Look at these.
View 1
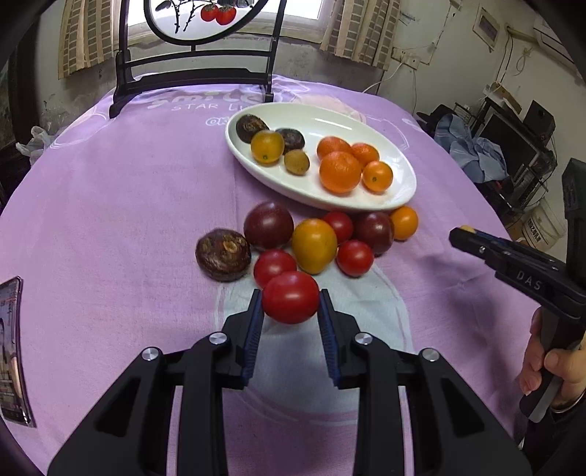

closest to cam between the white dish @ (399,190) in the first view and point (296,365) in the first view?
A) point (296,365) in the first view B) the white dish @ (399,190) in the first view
A
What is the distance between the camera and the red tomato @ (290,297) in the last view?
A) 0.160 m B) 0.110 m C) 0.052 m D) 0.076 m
B
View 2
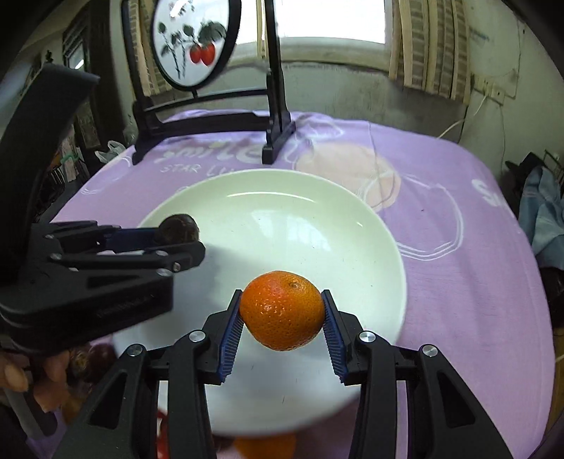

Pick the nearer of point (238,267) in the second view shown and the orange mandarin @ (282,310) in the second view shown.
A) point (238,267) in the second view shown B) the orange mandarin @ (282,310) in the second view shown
B
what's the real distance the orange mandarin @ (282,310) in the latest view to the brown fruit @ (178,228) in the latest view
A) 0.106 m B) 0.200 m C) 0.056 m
A
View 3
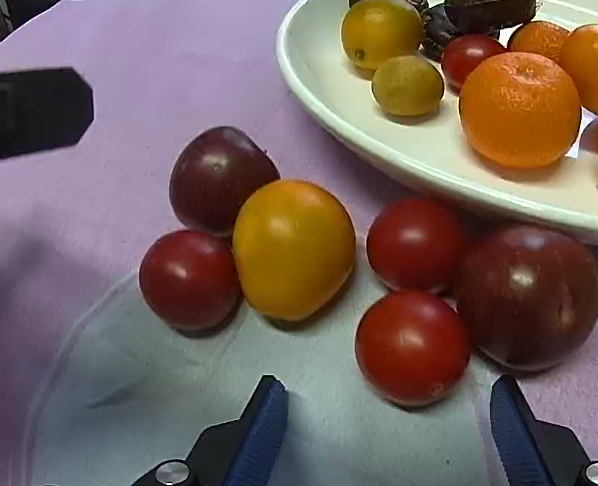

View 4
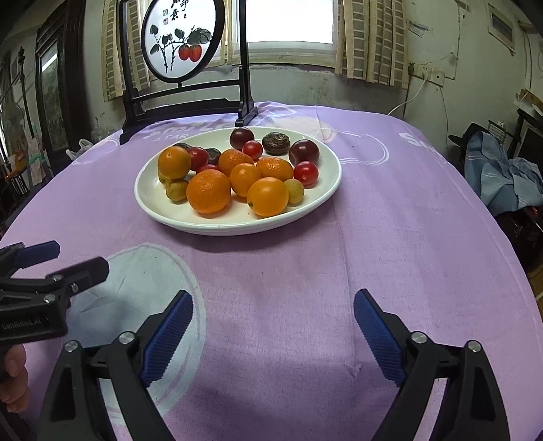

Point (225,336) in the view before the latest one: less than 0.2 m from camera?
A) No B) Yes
B
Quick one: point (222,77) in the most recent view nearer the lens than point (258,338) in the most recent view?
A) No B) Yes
A
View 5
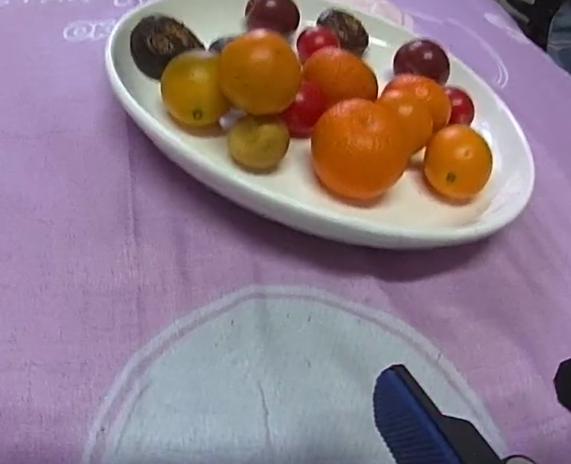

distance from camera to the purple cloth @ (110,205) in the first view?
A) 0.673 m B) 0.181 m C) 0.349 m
B
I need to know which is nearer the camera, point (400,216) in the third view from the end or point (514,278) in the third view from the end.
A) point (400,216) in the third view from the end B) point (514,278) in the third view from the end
B
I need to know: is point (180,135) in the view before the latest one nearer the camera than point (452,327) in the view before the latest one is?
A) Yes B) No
B
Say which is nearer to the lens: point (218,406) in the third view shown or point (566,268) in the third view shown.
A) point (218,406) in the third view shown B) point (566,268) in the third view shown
B
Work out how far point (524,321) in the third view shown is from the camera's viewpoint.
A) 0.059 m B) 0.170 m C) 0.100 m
C
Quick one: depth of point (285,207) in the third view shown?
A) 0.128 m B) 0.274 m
A
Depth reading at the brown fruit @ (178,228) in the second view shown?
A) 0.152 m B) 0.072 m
A
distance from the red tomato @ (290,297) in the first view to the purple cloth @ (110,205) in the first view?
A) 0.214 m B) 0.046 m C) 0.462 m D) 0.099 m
A
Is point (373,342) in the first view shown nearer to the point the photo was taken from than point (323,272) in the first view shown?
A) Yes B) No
A
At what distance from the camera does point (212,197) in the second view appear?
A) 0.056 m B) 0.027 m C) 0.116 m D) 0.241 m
D
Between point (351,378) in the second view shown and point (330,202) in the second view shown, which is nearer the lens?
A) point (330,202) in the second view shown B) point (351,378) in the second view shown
B
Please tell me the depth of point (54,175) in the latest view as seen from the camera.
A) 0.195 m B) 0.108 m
A
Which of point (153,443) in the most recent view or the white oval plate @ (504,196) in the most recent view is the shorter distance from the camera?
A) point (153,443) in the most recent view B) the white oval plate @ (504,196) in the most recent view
A
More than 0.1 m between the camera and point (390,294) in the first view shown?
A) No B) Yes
B
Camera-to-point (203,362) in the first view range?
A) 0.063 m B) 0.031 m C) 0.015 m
A
